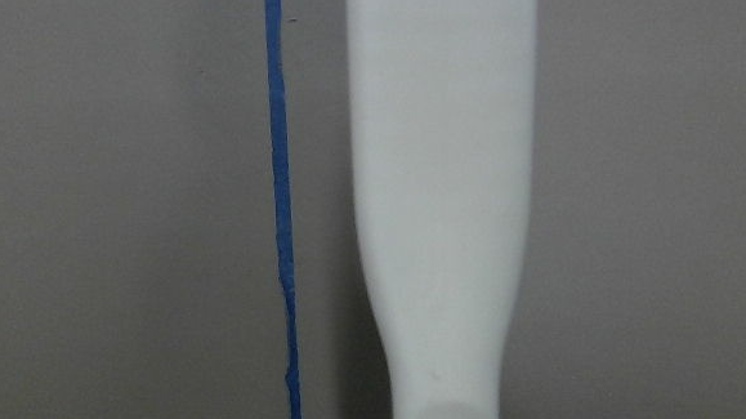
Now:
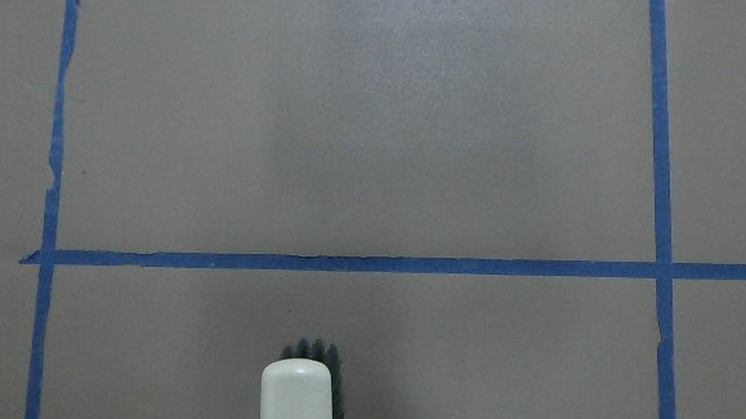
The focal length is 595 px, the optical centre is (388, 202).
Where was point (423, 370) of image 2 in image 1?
[699, 48]
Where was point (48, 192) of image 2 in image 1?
out of view
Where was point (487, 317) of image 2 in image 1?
out of view
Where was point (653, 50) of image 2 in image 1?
out of view
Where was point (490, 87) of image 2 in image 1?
out of view
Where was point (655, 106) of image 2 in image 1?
out of view
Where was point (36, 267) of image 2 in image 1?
out of view
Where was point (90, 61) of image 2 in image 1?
out of view
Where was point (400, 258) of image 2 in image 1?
out of view
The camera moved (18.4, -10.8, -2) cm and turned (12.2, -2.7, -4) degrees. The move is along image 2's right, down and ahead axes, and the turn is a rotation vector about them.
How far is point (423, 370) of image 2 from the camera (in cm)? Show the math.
Match in image 1: (699, 48)
Lens distortion: small
With the camera's turn undone = (699, 48) rotated by (-12.2, 2.7, 4) degrees = (732, 198)
Shift in x = 732 − 423 = 309 px
Pixels from centre = 732 − 388 = 344 px
Depth = (focal length × move right − pixels from centre × move ahead) ÷ shift = (595 × 18.4 − 344 × (-2)) ÷ 309 = (10948 − (-688)) ÷ 309 = 11636 ÷ 309 = 37.7 cm
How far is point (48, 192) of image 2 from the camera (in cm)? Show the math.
Match in image 1: out of view, so can't triangulate
Depth by eye ≈ 40.2 cm
